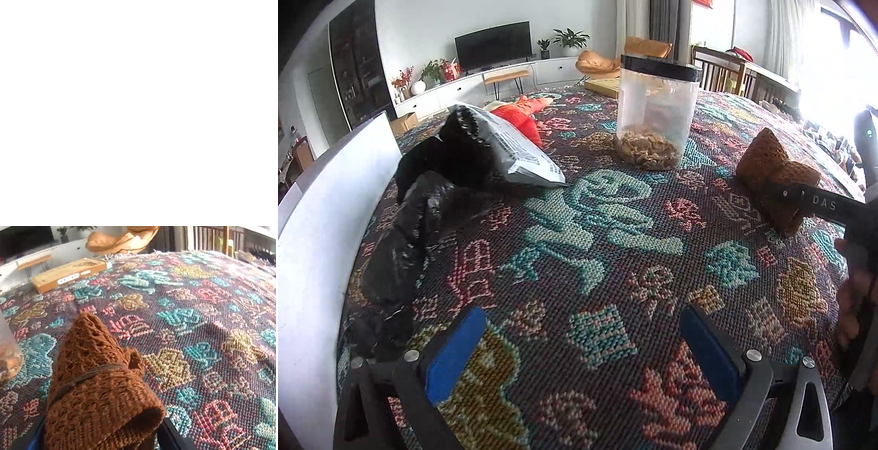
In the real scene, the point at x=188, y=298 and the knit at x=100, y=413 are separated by eleven inches, point to point.
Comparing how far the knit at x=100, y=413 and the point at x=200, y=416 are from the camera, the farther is the point at x=200, y=416.
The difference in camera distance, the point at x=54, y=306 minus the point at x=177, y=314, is two inches.
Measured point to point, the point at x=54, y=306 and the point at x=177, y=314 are eight inches apart.
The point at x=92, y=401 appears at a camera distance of three inches.
